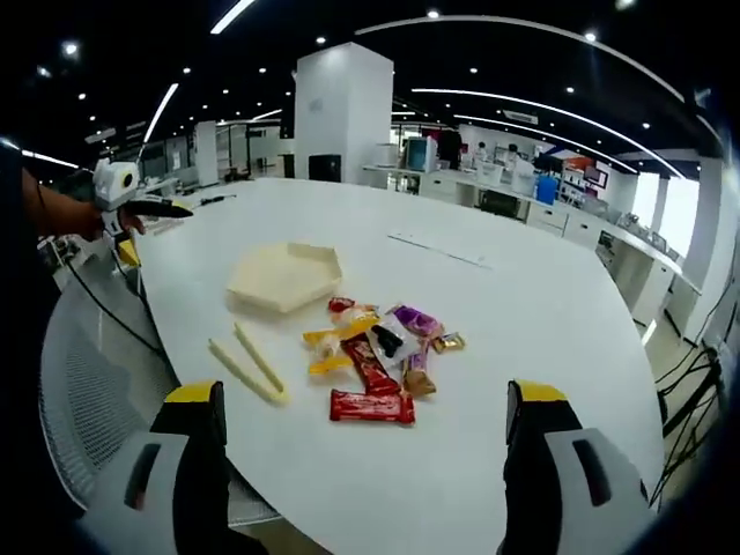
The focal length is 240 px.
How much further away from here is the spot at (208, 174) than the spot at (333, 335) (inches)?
184.2 inches.
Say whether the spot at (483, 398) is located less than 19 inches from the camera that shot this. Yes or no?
Yes.
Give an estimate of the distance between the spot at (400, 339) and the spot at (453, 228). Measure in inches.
22.9 inches.
